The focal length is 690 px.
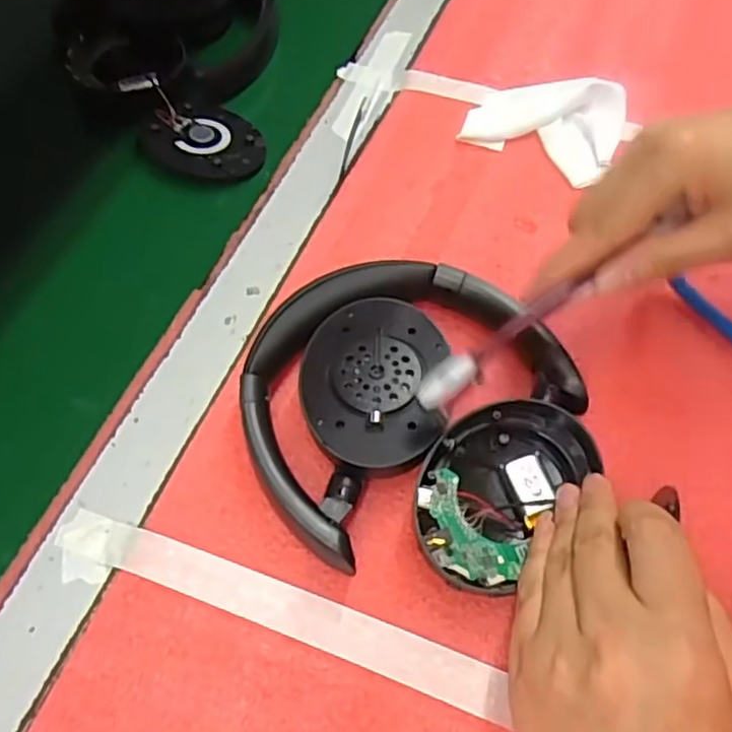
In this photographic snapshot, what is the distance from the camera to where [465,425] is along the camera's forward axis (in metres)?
0.31

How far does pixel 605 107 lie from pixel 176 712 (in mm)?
419

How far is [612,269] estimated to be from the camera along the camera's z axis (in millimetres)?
294

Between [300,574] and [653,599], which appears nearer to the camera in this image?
[653,599]

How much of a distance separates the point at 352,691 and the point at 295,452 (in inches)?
4.17

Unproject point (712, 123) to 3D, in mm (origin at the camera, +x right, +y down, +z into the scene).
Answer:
(140, -99, 281)

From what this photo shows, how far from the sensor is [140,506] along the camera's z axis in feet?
1.05

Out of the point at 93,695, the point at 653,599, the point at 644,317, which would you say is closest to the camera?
the point at 653,599

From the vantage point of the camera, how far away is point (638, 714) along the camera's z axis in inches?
8.14

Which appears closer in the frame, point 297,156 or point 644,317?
point 644,317

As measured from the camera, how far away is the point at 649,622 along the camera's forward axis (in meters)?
0.22

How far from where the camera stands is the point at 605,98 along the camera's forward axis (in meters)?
0.45

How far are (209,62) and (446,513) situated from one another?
345 millimetres

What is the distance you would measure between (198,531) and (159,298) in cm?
14.2

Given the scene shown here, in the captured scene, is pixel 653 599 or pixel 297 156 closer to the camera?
pixel 653 599

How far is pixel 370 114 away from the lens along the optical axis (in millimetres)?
462

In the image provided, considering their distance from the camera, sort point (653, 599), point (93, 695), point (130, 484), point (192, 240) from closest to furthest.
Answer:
point (653, 599), point (93, 695), point (130, 484), point (192, 240)

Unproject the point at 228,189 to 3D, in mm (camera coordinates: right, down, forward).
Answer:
(-85, -109, 422)

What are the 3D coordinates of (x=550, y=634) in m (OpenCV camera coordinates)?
(0.062, 0.090, 0.237)

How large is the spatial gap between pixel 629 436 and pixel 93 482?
260 millimetres

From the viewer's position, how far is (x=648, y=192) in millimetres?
280

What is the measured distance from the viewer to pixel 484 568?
0.946 ft

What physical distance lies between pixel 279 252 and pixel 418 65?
0.600 feet
